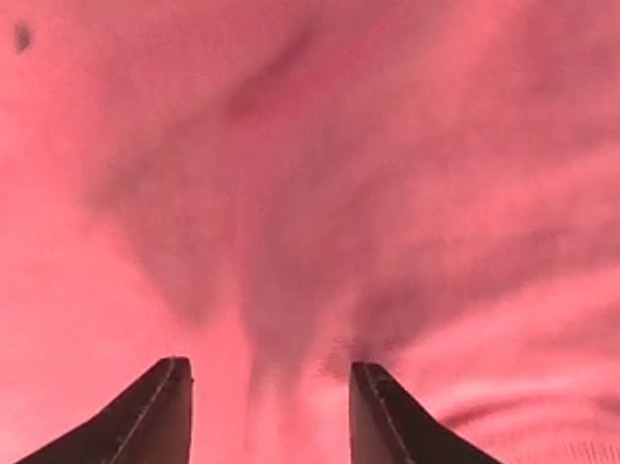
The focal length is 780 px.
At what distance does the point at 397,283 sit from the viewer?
14.5 centimetres

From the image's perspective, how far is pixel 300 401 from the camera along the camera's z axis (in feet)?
0.544

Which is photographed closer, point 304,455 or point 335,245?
point 335,245

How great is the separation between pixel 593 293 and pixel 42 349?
120 millimetres

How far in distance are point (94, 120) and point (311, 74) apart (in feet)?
0.135

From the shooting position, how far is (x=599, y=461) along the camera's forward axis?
0.520ft

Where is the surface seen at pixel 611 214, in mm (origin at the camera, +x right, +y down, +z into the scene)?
(51, -3, 134)

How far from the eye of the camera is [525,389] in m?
0.154

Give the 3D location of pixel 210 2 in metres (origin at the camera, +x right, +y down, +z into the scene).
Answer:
(-0.016, -0.036, 0.126)

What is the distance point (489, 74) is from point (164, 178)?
61 millimetres

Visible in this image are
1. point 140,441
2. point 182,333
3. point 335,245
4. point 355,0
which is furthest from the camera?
point 182,333

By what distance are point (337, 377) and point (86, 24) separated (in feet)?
0.271

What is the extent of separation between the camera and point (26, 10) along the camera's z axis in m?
0.130

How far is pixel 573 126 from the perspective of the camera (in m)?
0.128

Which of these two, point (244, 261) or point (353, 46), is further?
point (244, 261)

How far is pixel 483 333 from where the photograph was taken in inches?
5.80

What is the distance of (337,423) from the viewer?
0.167 meters

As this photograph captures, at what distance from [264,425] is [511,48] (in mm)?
96

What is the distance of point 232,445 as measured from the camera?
18.0 centimetres

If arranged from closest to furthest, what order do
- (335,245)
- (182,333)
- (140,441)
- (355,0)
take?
(140,441), (355,0), (335,245), (182,333)

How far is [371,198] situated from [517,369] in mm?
46

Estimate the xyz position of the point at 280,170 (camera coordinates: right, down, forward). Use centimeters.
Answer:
(-0.6, -1.1, 14.2)

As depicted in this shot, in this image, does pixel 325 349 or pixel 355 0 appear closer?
pixel 355 0
